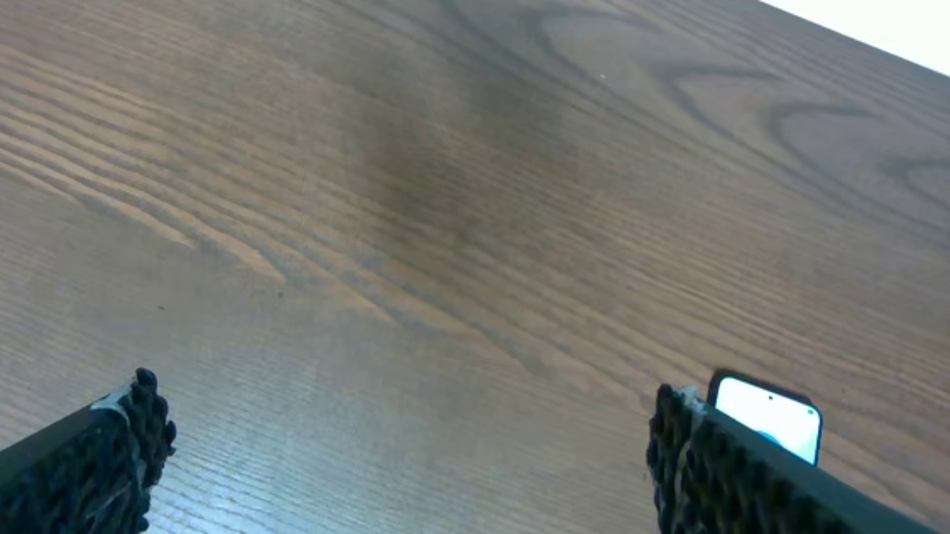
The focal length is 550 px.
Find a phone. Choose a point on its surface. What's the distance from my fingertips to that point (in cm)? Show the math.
Where the fingertips would meet: pixel (408, 424), depth ≈ 9.5 cm
Phone: pixel (768, 408), depth ≈ 35.5 cm
Forward = object depth − fingertip depth = 35.5 − 9.5 = 26.0 cm
Right of the fingertips ≈ 23.2 cm
Down from the fingertips ≈ 8.2 cm
Total distance = √(forward² + right² + down²) = √(26.0² + 23.2² + 8.2²) = 35.8 cm
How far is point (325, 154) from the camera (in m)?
0.370
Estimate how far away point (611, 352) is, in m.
0.361
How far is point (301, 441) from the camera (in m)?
0.324
